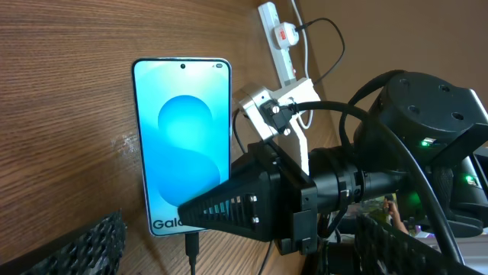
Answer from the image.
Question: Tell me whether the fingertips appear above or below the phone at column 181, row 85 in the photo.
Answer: below

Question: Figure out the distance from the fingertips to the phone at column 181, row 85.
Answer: 10.2 cm

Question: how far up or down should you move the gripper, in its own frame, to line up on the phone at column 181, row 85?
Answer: 3.3 cm up

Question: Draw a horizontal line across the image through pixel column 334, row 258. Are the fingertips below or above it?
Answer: above

